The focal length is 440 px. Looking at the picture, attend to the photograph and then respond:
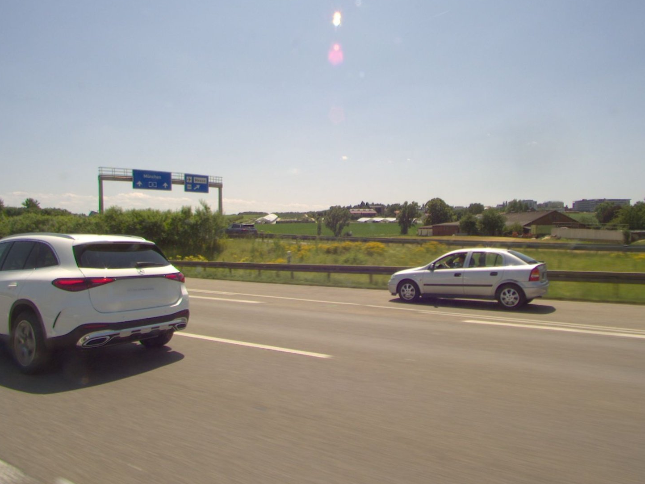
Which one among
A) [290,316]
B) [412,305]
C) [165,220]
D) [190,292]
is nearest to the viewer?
[190,292]

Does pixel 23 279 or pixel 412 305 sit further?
pixel 412 305

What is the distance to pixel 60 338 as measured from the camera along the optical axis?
492 centimetres

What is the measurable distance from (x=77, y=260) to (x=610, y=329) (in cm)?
879

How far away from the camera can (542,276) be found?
982 cm

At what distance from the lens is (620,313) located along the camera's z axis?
9.89m

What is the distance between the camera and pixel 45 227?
157 feet

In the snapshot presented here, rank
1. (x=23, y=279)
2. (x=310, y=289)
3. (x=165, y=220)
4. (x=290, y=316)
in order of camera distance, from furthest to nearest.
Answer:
(x=165, y=220)
(x=310, y=289)
(x=290, y=316)
(x=23, y=279)

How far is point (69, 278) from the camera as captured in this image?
4.89 meters

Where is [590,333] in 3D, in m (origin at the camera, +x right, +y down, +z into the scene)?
(4.76, 1.55, 7.65)

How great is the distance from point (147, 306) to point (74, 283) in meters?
0.97

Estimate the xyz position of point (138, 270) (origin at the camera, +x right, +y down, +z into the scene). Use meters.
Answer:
(-1.89, 0.28, 4.57)

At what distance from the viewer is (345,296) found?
13.6m

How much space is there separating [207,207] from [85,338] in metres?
30.2

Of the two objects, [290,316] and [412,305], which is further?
[412,305]

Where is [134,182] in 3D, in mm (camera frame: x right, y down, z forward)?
(-24920, -7548, 58801)

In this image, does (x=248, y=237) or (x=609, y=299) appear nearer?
(x=609, y=299)

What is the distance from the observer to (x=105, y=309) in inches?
174

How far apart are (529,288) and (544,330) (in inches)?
96.6

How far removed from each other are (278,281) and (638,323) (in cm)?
1296

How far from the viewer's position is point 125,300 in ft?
14.4

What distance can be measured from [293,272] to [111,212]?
918 inches

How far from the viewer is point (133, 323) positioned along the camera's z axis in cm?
433
